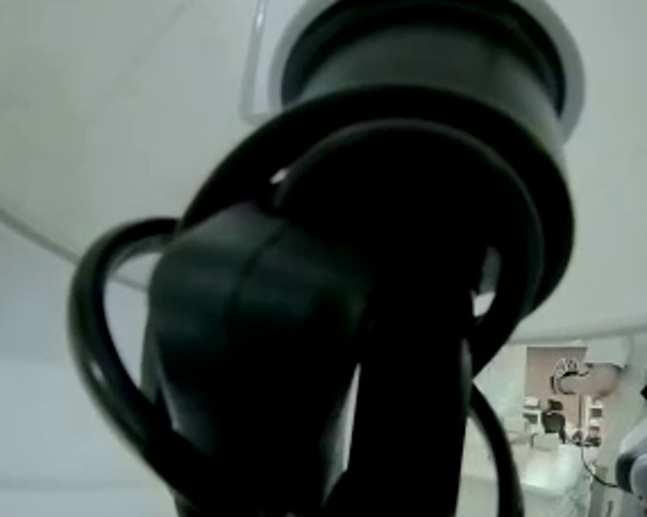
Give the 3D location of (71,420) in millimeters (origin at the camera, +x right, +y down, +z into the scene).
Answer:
(-420, 239, 445)

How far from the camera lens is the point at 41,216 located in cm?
46.1

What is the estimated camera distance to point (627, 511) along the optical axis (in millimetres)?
765

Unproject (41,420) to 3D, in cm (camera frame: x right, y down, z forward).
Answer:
(-45.7, 22.7, 41.6)

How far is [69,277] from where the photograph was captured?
1.656ft

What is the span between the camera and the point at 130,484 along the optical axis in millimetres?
461

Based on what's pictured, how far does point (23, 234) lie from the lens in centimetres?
46.9

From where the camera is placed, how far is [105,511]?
0.405m

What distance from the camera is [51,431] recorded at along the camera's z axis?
0.419 metres

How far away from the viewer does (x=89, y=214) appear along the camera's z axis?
464 mm

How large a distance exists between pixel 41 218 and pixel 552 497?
4.686ft

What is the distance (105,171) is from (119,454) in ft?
1.493

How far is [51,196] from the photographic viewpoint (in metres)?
0.403

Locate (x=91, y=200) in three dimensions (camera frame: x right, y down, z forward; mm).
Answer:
(-310, -93, 431)
